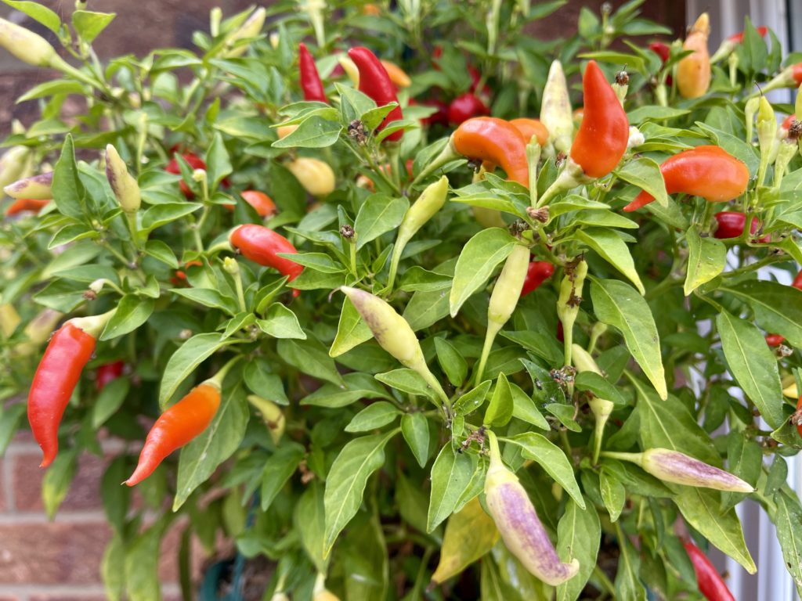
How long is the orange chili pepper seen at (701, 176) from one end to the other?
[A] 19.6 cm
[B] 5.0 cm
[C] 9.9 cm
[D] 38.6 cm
B
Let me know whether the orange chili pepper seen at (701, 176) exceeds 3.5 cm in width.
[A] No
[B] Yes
A
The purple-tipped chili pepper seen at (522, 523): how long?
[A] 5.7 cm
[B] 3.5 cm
A
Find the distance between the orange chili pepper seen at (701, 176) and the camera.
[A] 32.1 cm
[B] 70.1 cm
A
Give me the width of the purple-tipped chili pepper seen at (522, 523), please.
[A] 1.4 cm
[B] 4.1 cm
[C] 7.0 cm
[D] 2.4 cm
A
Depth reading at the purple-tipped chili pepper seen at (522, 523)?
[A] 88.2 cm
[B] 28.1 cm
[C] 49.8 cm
B
